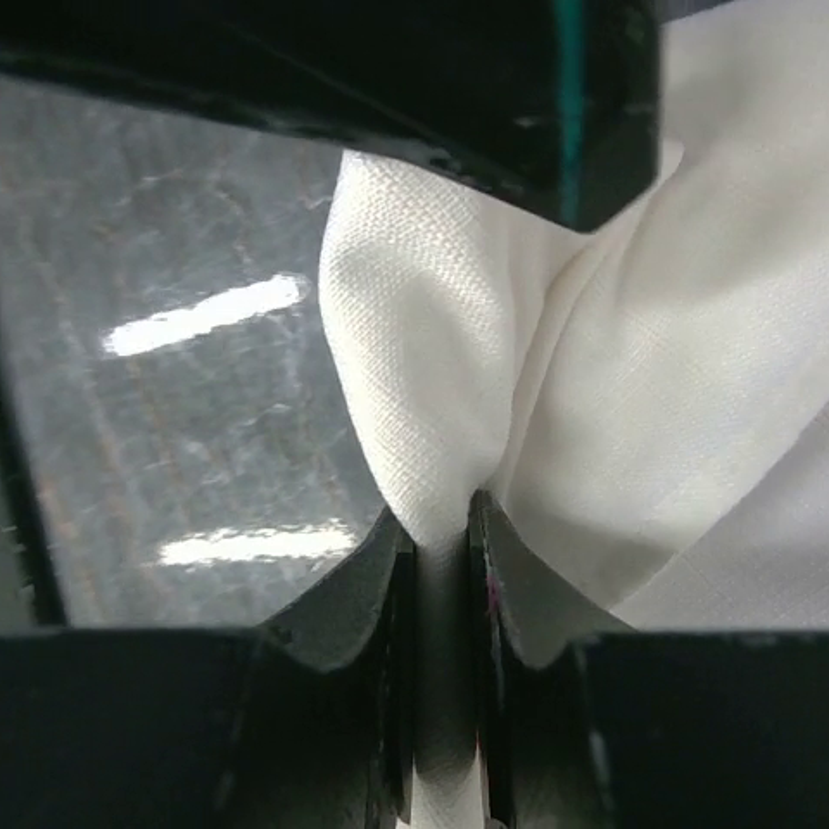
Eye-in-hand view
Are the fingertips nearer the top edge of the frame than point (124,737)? yes
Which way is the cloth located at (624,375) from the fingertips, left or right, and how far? 3.4 centimeters right
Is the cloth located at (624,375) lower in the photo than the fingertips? no
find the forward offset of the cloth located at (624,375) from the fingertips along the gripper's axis 0.9 centimeters
